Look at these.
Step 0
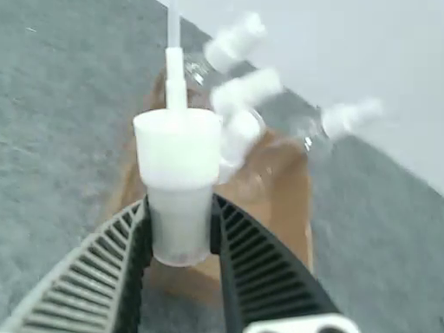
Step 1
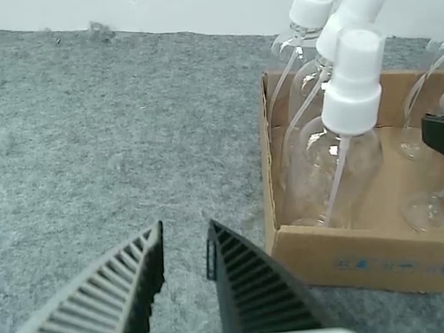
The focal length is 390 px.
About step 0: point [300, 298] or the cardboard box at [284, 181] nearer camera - Point [300, 298]
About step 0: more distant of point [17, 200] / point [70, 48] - Point [70, 48]
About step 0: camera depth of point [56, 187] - 0.252 meters
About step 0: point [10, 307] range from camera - 0.210 meters
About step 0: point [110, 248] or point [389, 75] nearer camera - Point [110, 248]
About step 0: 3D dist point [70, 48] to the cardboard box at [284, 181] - 0.212 meters
